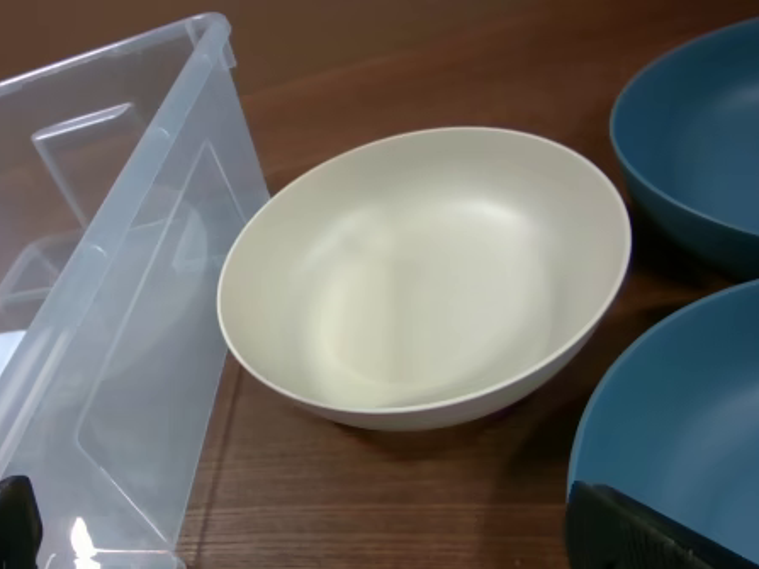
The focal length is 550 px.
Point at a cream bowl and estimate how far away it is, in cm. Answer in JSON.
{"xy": [432, 274], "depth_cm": 32.0}
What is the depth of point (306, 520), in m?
0.242
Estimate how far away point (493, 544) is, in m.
0.212
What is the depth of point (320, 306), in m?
0.320
